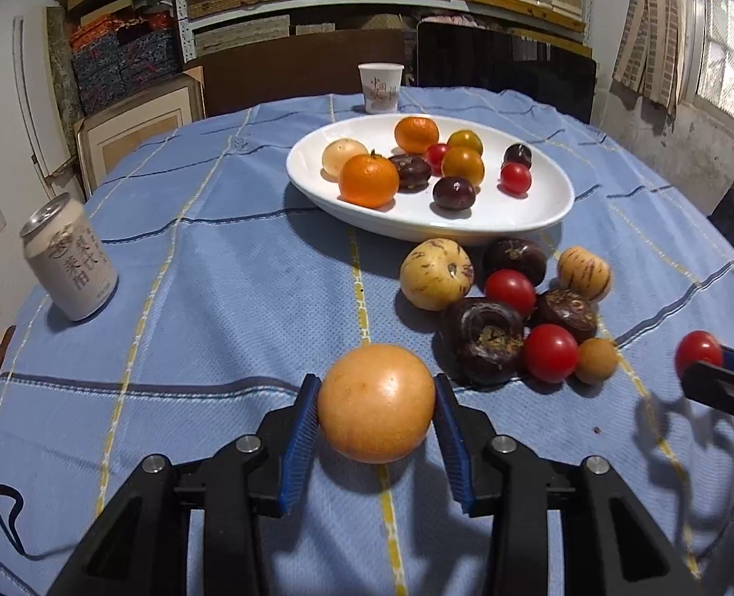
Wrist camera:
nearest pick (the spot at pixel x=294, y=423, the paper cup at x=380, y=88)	the spot at pixel x=294, y=423
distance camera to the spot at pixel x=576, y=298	16 cm
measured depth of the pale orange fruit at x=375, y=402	10 cm
